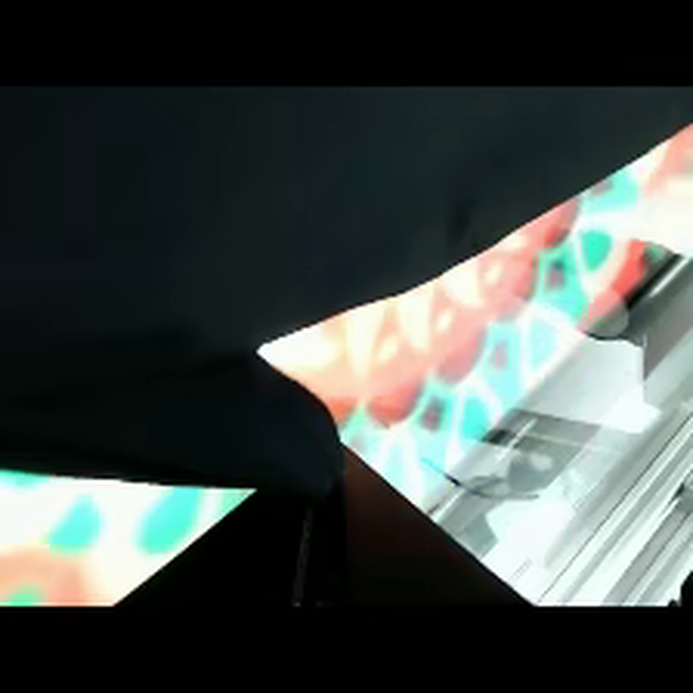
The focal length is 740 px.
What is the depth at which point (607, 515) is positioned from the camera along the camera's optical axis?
1.383 ft

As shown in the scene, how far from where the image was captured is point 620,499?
425mm

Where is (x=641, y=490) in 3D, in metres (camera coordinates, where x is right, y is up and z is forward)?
(0.188, -0.078, 0.438)

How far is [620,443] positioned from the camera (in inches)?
15.51

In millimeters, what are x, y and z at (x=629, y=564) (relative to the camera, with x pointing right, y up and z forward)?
(191, -129, 463)

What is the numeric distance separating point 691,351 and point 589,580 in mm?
145

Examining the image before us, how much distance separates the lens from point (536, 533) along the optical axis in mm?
368

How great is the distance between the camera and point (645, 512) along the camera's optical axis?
1.461ft

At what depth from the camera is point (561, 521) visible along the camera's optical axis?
0.38m

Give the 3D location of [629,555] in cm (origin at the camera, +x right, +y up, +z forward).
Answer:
(18.9, -12.1, 45.8)

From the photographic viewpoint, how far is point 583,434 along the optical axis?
1.185 ft

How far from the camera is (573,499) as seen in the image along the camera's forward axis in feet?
1.25

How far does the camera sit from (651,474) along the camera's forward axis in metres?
0.44

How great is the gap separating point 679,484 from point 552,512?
0.440 ft
